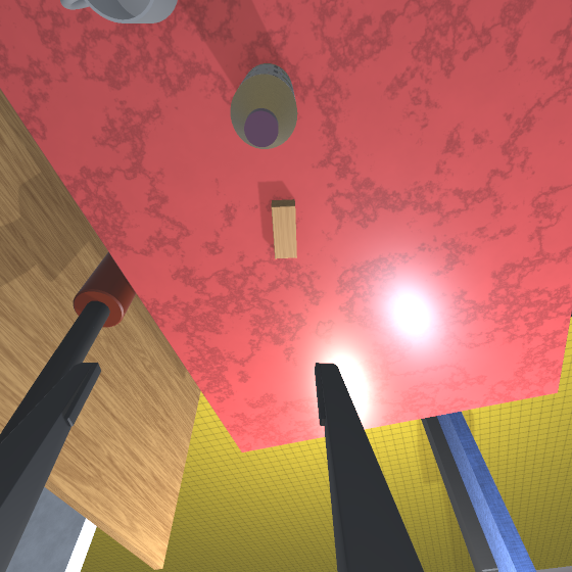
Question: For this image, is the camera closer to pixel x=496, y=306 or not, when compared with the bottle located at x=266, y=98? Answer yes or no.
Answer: no

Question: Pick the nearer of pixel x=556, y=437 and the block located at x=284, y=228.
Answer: Should be the block located at x=284, y=228.

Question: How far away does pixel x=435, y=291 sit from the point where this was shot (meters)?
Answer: I'd estimate 0.699 meters.

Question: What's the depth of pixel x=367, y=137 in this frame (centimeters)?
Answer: About 54.0 centimeters from the camera.

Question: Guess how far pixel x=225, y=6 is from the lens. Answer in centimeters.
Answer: I'd estimate 45.1 centimeters.

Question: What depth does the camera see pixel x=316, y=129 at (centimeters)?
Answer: 53.3 centimeters or so.

